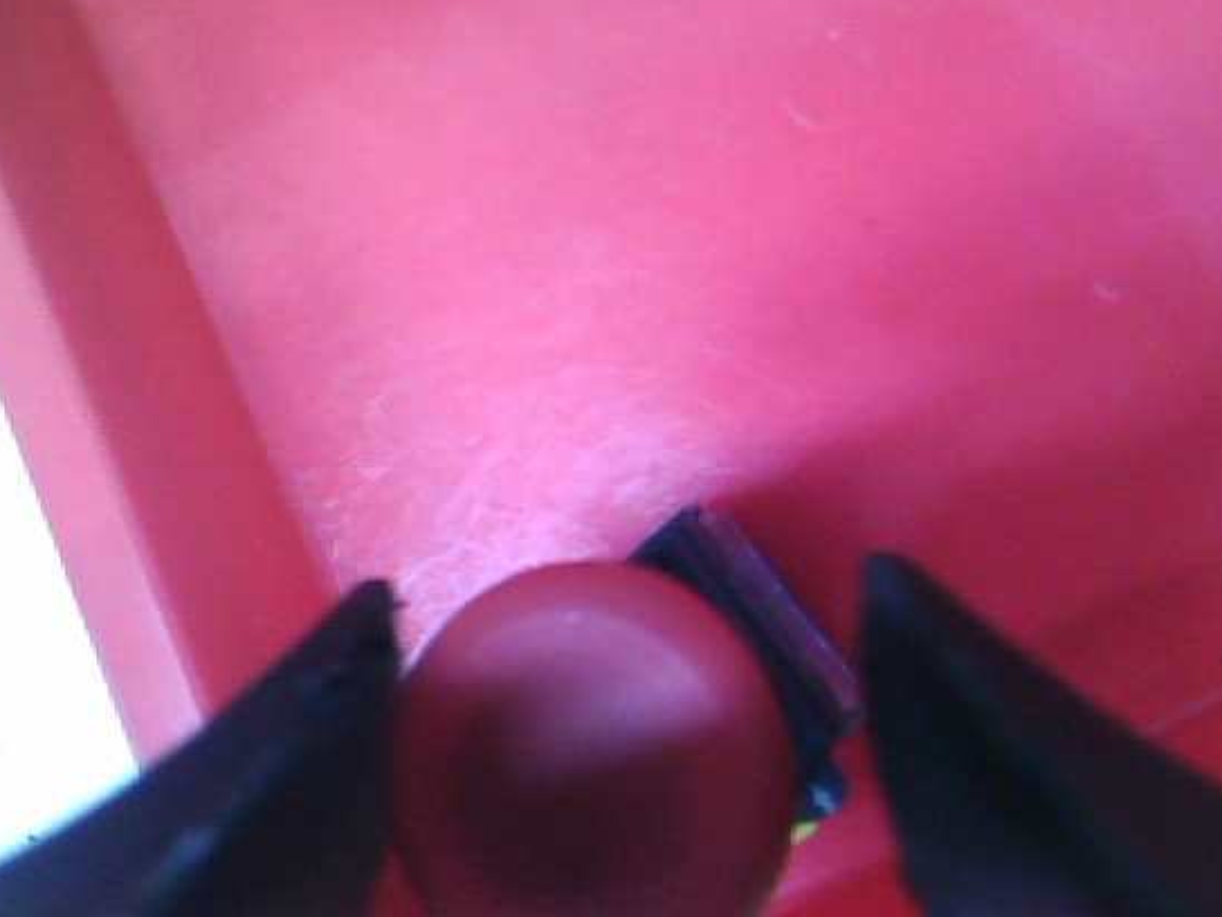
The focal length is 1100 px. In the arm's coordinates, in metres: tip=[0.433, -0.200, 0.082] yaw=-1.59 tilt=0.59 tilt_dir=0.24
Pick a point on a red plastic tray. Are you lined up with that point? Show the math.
Red plastic tray: pixel (430, 214)
Going straight down, the gripper lands at: (648, 655)
Error right in the picture: about -0.047 m
Error up in the picture: about 0.072 m
Picture right, in the arm's axes = (cos(yaw), sin(yaw)) = (cos(-1.59), sin(-1.59)) = (-0.019, -1.000)
Picture up, in the arm's axes = (-sin(yaw), cos(yaw)) = (1.000, -0.019)
Move = error right * picture right + error up * picture up = -0.047 * (-0.019, -1.000) + 0.072 * (1.000, -0.019) = (0.073, 0.046) m
Target = tip + move = (0.433, -0.200) + (0.073, 0.046) = (0.506, -0.154) m
Length of the move = sqrt(0.073^2 + 0.046^2) = 0.086 m
Lined up (within 0.02 m)? 0.086 >= 0.02, so no
